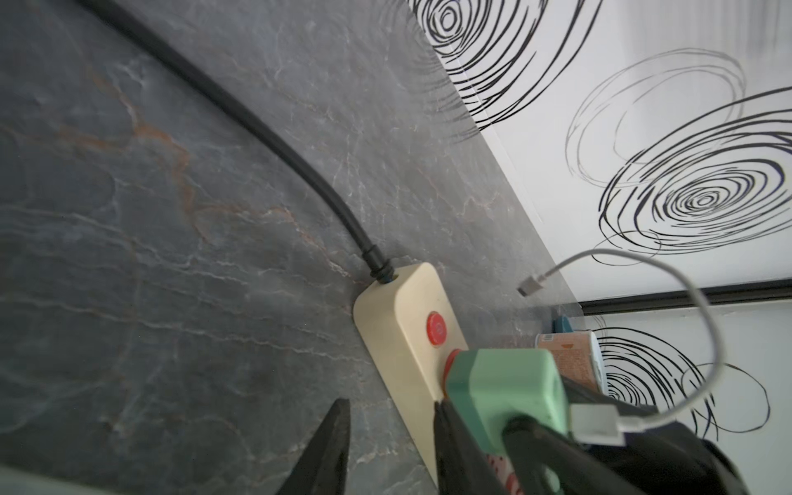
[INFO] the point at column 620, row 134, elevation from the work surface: 5.8 in.
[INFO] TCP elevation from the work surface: 1.5 in.
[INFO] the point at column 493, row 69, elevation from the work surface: 1.4 in.
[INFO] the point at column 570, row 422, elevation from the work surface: 3.1 in.
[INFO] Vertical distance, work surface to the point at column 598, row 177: 4.3 in.
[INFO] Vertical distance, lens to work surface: 4.3 in.
